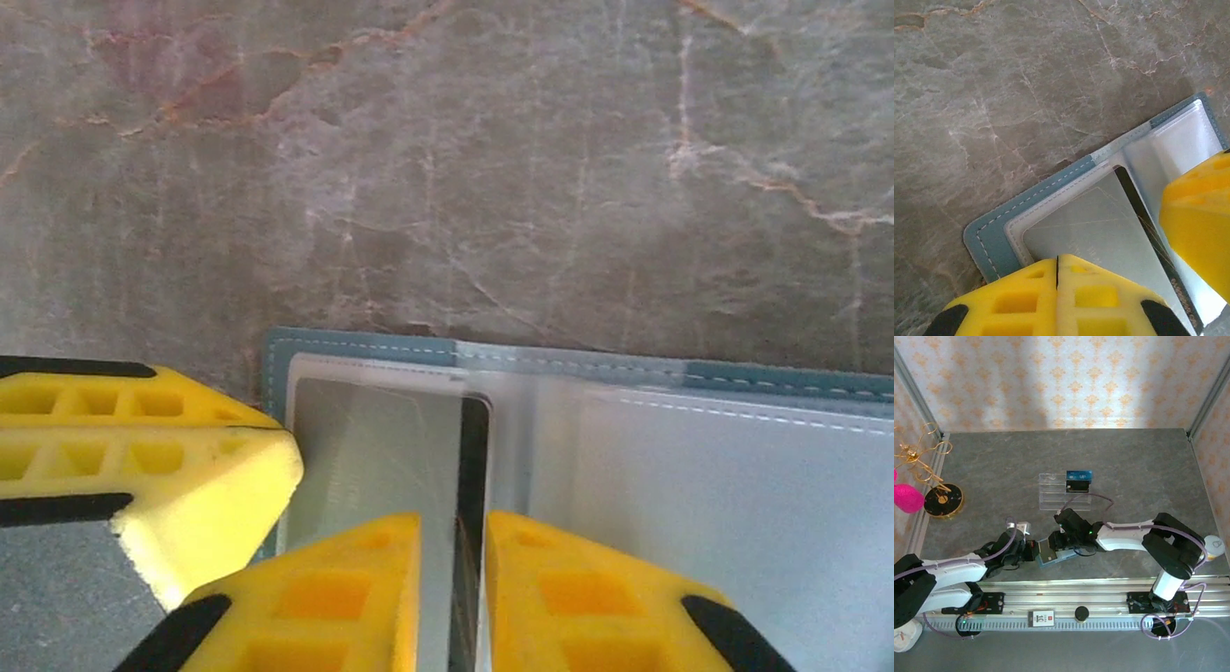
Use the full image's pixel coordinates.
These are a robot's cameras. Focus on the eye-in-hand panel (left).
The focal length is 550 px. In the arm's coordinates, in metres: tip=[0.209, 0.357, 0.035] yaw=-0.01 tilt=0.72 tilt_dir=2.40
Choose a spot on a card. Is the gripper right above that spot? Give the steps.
Card: at (475, 462)
Spot straight below the gripper: (500, 511)
Gap right in the image ≈ -0.005 m
Gap up in the image ≈ 0.009 m
Image right, in the arm's axes = (cos(yaw), sin(yaw)) = (cos(-0.01), sin(-0.01)) = (1.000, -0.010)
Image up, in the arm's axes = (-sin(yaw), cos(yaw)) = (0.010, 1.000)
Move = gap right * image right + gap up * image up = -0.005 * (1.000, -0.010) + 0.009 * (0.010, 1.000) = (-0.005, 0.009) m
Target = tip + move = (0.209, 0.357) + (-0.005, 0.009) = (0.204, 0.366) m
Length of the move = sqrt((-0.005)^2 + 0.009^2) = 0.010 m
Lined up (within 0.02 m)? 0.010 < 0.02, so yes
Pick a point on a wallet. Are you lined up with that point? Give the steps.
Wallet: at (726, 462)
Spot straight below the gripper: (500, 511)
Gap right in the image ≈ 0.041 m
Gap up in the image ≈ 0.014 m
Image right, in the arm's axes = (cos(yaw), sin(yaw)) = (cos(-0.01), sin(-0.01)) = (1.000, -0.010)
Image up, in the arm's axes = (-sin(yaw), cos(yaw)) = (0.010, 1.000)
Move = gap right * image right + gap up * image up = 0.041 * (1.000, -0.010) + 0.014 * (0.010, 1.000) = (0.041, 0.014) m
Target = tip + move = (0.209, 0.357) + (0.041, 0.014) = (0.250, 0.371) m
Length of the move = sqrt(0.041^2 + 0.014^2) = 0.043 m
Lined up (within 0.02 m)? 0.043 >= 0.02, so no
